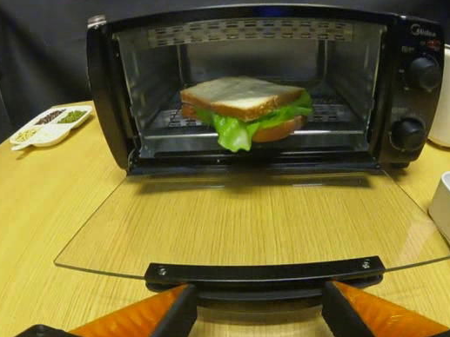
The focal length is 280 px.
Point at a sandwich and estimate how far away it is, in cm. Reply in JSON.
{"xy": [256, 110], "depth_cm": 22.4}
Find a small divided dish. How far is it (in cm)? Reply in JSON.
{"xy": [51, 126], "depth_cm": 37.7}
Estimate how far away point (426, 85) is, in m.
0.20
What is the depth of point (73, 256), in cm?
19.6
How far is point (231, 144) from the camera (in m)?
0.22
